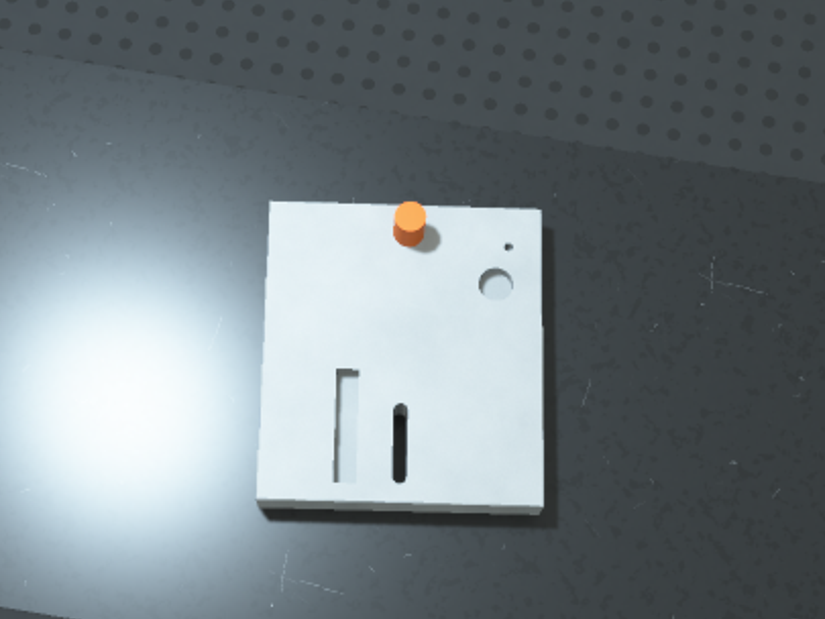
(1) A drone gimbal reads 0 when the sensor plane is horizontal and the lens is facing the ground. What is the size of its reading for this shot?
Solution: 20 degrees
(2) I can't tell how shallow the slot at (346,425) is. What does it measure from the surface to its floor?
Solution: 7 millimeters
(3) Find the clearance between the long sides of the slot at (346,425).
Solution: 11 millimeters
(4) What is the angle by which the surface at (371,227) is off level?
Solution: 0 degrees
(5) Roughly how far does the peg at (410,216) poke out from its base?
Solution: 19 millimeters
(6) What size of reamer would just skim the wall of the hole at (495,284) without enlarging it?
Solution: 17 millimeters
